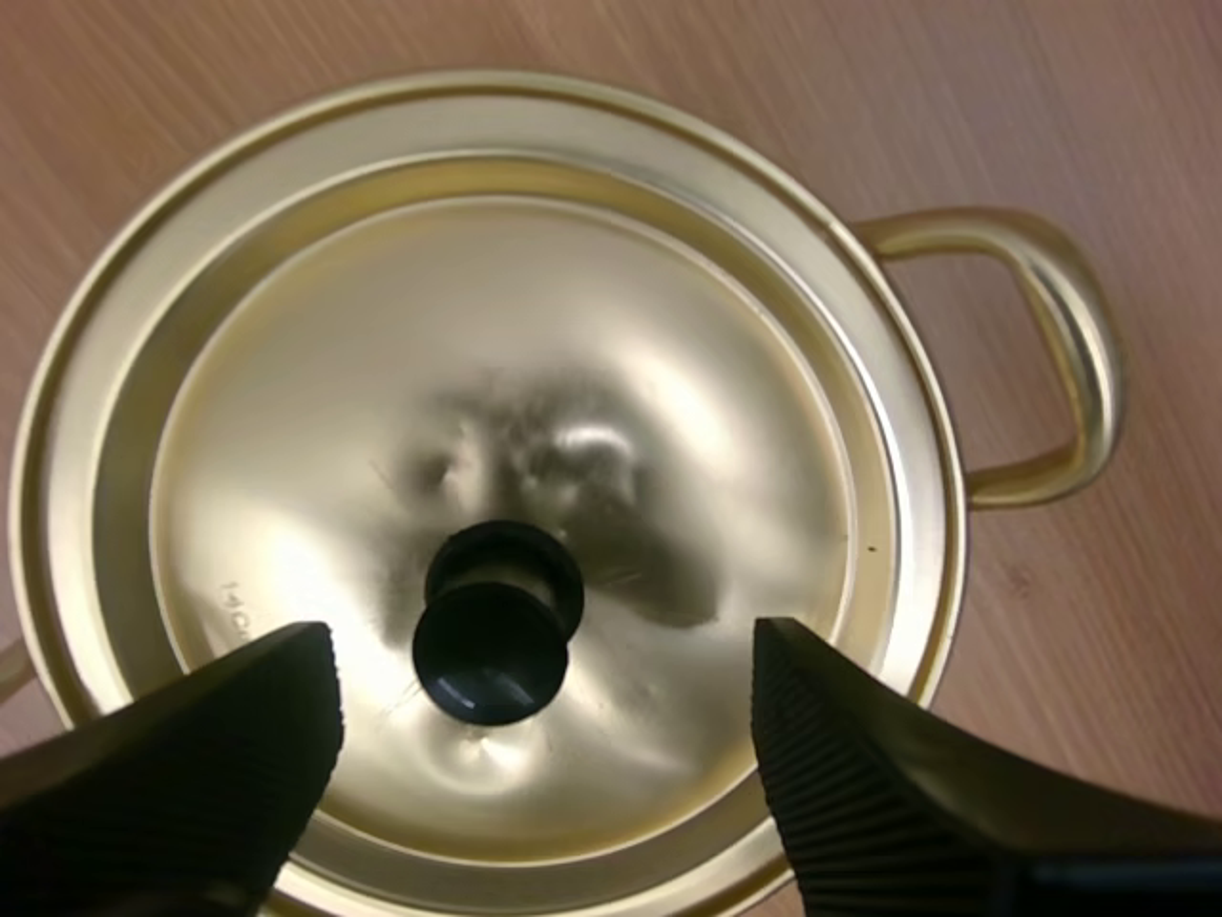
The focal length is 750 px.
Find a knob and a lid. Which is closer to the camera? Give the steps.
Knob: at (495, 646), depth ≈ 11.2 cm
Lid: at (571, 344), depth ≈ 13.5 cm
Comparison: 11.2 < 13.5
Closer: knob
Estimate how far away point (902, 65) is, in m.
0.185
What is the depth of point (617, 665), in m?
0.147
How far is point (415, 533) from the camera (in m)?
0.142
